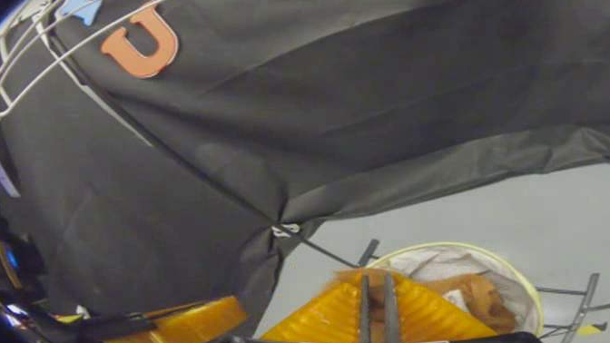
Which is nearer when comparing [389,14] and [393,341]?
[393,341]

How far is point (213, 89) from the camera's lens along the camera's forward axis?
3.672 feet

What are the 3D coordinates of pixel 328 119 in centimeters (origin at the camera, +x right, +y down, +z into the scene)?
(8.4, -22.7, 112.1)

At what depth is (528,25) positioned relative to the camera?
1.977ft

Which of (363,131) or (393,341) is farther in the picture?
(363,131)

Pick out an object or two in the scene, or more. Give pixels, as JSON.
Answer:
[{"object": "hangers", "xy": [61, 43]}]

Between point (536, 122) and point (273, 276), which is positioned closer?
point (536, 122)

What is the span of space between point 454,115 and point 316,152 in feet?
1.967

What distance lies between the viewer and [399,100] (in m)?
0.973

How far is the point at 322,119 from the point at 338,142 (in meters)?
0.149

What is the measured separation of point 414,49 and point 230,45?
0.605 meters

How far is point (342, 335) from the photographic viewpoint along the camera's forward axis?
9.0 centimetres

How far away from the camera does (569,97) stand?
718 mm

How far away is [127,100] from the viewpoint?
126.5 cm

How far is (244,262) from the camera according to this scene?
128.4 cm

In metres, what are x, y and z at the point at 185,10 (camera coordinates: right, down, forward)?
(-0.444, -0.638, 0.839)

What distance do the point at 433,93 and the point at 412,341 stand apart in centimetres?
99.8

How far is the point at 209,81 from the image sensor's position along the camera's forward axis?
3.578 ft
